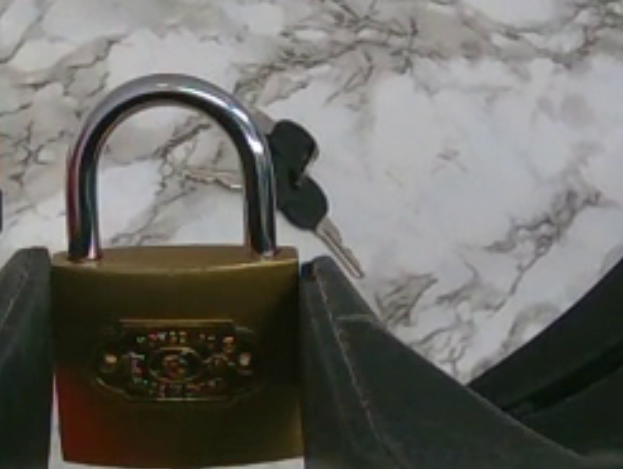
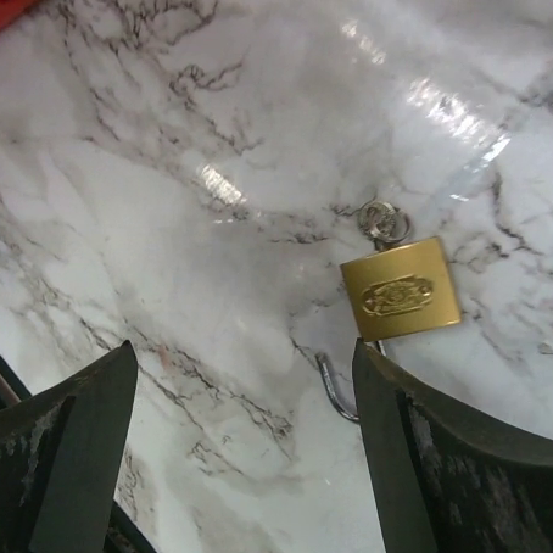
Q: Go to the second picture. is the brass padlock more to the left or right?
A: right
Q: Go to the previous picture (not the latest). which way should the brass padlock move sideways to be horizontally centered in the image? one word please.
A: right
